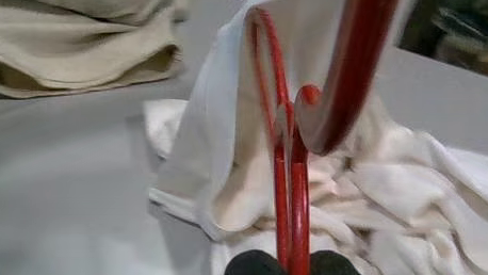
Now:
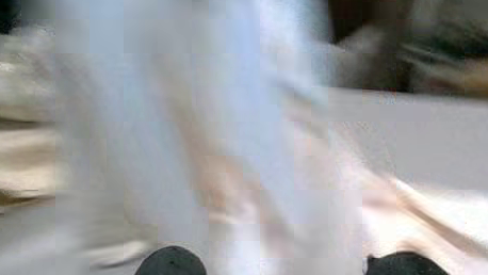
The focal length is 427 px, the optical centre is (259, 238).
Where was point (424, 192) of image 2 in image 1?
[456, 158]
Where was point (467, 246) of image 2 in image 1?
out of view
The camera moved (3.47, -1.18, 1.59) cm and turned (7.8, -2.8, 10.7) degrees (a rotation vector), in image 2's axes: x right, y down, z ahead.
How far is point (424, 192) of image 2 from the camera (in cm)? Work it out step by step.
Match in image 1: (456, 158)
Lens distortion: small
With the camera's turn undone = (456, 158) rotated by (-7.8, 2.8, -10.7) degrees = (464, 179)
Parallax in x = 464 - 424 = 40 px
Pixels from centre = 464 - 259 = 205 px
Depth = (focal length × move right - pixels from centre × move ahead) / parallax = (427 × 3.47 - 205 × 1.59) / 40 = (1481.69 - 325.95) / 40 = 1155.74 / 40 = 28.9 cm
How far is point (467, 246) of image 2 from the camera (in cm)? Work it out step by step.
Match in image 1: out of view, so can't triangulate
Depth by eye ≈ 23.7 cm
